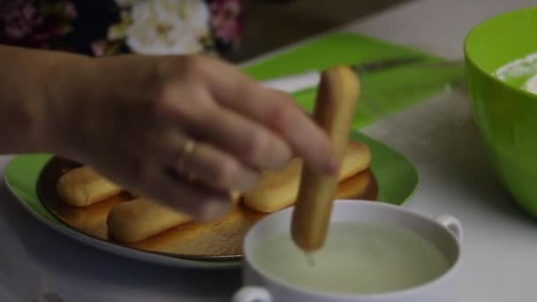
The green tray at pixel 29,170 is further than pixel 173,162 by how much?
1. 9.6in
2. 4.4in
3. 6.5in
1
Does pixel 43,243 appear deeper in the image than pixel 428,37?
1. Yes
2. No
2
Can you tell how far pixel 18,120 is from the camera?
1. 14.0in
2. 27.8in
2
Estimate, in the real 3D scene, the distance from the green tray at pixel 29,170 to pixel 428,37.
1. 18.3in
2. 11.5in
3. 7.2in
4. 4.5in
1
